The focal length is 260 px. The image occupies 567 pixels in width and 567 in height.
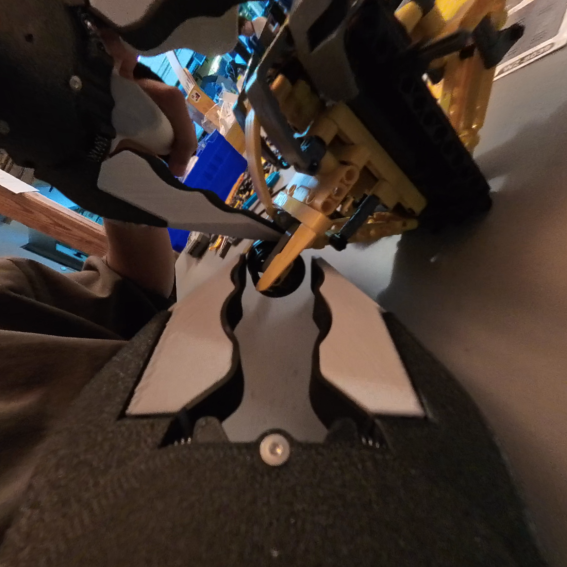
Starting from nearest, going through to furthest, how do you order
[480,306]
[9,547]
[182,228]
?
[9,547], [480,306], [182,228]

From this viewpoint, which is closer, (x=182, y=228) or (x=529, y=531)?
(x=529, y=531)

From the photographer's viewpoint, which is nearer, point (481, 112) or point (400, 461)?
point (400, 461)

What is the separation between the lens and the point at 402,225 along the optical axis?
145mm

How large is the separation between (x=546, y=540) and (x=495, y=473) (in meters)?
0.05

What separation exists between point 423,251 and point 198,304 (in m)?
0.13

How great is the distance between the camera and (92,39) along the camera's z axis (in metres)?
0.12

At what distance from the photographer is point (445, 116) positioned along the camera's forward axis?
4.05 inches

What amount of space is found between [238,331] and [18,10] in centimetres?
25.0

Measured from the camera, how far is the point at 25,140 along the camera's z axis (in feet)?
0.41

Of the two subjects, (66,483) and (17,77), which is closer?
(66,483)

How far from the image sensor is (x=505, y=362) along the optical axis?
102 millimetres

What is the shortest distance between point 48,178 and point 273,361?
18.1cm

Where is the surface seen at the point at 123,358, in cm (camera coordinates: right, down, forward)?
(-4.6, 2.2, 7.5)

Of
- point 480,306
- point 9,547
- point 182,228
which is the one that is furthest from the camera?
point 182,228

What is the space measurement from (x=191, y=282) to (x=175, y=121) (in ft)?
1.28

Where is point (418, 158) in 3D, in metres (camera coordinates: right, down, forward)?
(0.059, -0.055, 0.116)

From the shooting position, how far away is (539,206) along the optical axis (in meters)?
0.12

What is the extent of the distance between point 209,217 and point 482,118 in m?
0.14

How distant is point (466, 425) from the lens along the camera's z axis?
0.199ft

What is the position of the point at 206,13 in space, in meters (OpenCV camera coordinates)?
(-0.035, -0.123, 0.119)

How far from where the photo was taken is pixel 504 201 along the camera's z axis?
0.13 m

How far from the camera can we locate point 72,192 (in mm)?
136
